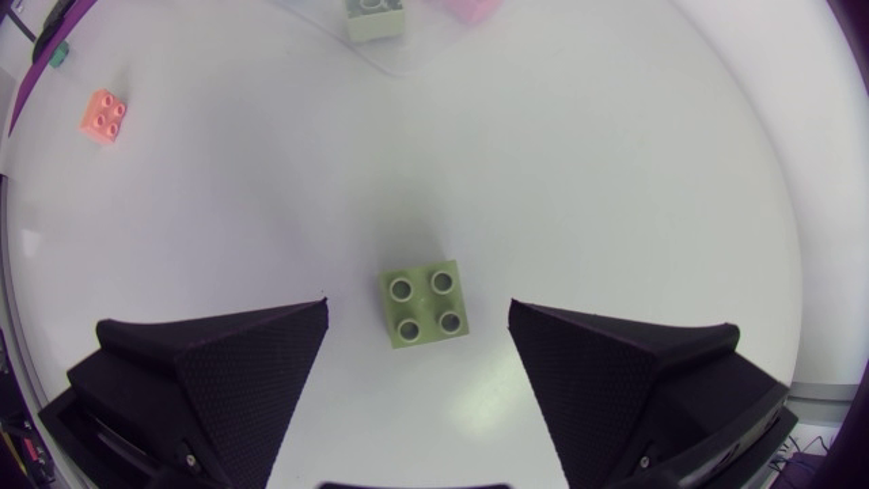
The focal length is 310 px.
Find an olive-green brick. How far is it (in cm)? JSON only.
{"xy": [424, 306], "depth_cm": 11.7}
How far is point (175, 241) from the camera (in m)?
0.129
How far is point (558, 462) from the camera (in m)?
0.127
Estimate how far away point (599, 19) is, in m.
0.187
